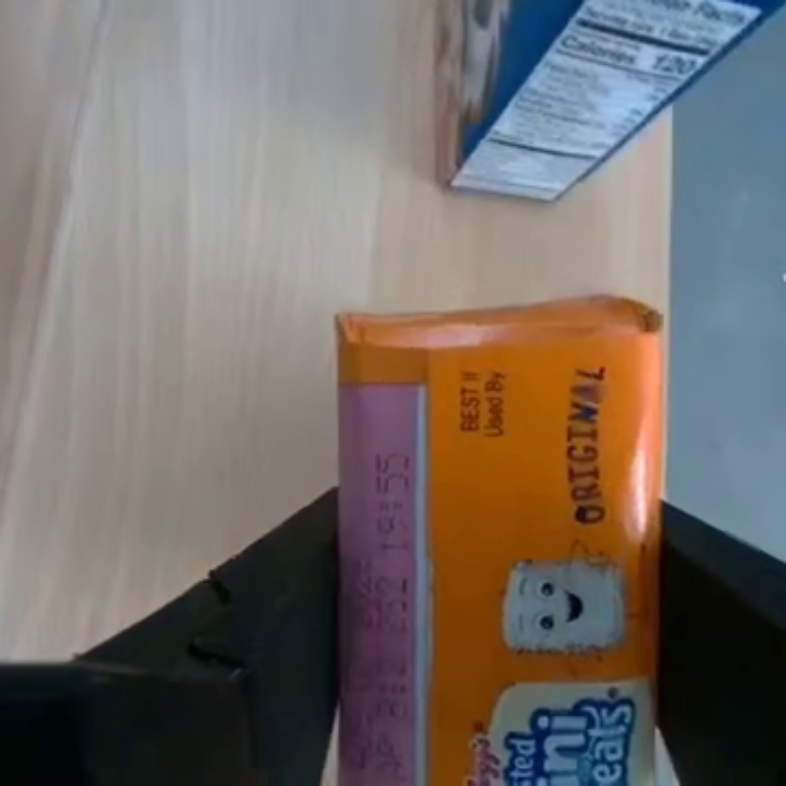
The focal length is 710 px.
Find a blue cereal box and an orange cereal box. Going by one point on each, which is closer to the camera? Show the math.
Blue cereal box: pixel (564, 68), depth ≈ 16.5 cm
Orange cereal box: pixel (501, 402), depth ≈ 8.0 cm
Compare the depths: 8.0 < 16.5
Closer to the camera: orange cereal box
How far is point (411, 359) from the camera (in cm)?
8.1
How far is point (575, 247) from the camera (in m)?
0.241
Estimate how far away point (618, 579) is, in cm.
8.1
